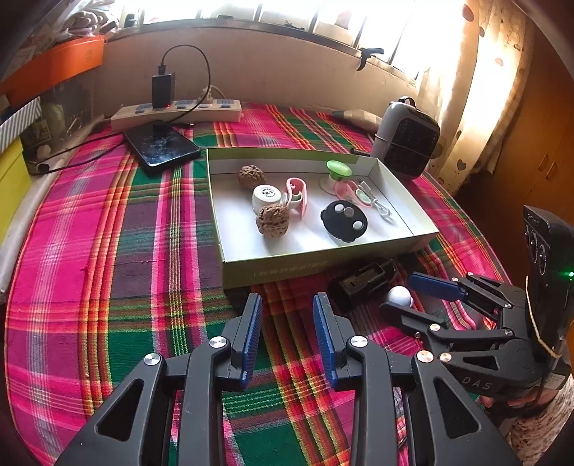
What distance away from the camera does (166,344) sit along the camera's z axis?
0.116 meters

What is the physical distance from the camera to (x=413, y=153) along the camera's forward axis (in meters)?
0.319

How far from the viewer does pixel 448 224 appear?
31.4 centimetres

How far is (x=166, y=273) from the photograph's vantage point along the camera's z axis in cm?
15.0

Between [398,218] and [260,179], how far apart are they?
0.616ft

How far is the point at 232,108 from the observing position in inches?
13.76

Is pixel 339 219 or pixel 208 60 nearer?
pixel 339 219

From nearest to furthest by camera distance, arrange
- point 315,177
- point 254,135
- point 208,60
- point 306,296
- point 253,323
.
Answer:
point 253,323, point 306,296, point 315,177, point 254,135, point 208,60

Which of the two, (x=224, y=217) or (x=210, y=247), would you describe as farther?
(x=224, y=217)

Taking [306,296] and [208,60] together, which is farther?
[208,60]

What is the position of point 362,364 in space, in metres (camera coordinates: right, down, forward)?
(0.027, 0.046, 0.065)

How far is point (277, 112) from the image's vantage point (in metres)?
0.454

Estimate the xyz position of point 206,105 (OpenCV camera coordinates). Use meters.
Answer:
(-0.148, -0.238, 0.343)

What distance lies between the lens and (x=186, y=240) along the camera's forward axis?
0.174 metres

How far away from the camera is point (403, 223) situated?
0.874 ft

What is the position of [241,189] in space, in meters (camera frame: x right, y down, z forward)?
(-0.048, -0.047, 0.231)

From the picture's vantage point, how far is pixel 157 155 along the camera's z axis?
9.18 inches

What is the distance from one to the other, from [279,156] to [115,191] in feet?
0.644

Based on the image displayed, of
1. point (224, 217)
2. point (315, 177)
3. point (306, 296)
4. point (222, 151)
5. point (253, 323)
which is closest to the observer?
point (253, 323)

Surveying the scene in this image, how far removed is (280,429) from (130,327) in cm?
12.0

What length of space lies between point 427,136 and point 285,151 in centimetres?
25.4

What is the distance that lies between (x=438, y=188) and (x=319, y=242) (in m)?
0.394

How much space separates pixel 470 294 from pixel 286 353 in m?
0.165
